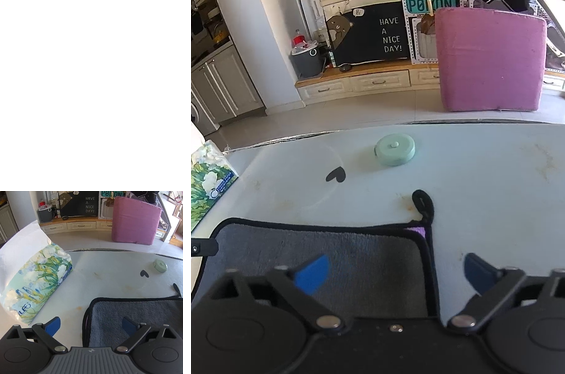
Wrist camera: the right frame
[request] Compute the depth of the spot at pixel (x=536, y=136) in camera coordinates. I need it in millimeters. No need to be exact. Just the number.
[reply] 269
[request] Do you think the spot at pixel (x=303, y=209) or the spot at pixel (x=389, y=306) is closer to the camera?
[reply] spot at pixel (x=389, y=306)
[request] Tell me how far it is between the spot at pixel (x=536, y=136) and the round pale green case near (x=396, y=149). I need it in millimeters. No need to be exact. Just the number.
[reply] 208
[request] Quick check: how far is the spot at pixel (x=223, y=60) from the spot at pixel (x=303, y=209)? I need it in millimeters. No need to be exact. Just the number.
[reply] 2295
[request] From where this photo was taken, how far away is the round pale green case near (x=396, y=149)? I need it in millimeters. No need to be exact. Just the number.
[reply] 284
